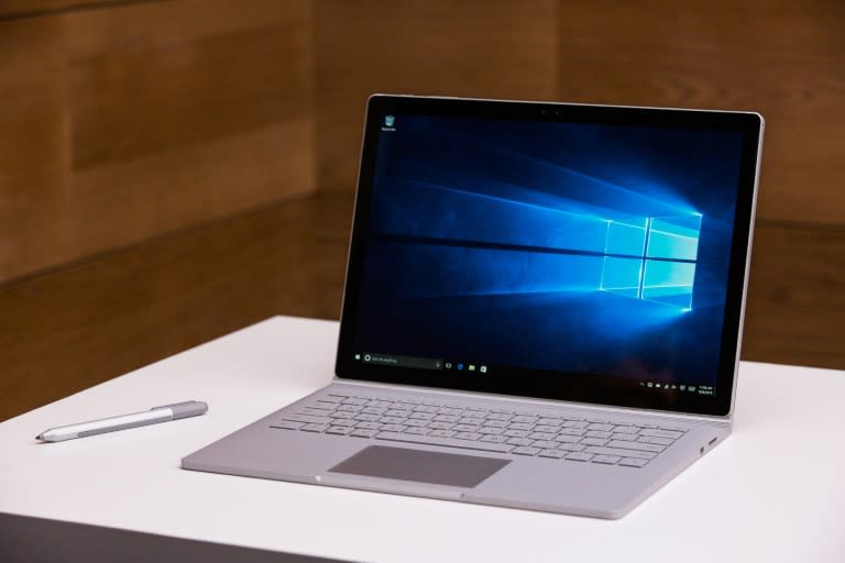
the keyboard key at [445, 442] depth value (cm) ... 142
the laptop hinge at [536, 403] depth (from camera) (cm) ... 152
estimated 3D distance, the screen bezel at [559, 378] to the laptop keyboard at [482, 430] (cm) ... 10
